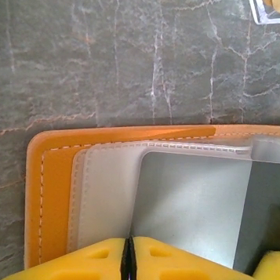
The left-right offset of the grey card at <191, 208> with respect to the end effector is 2.0 centimeters right.
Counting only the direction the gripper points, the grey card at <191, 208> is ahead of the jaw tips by 0.8 centimeters.
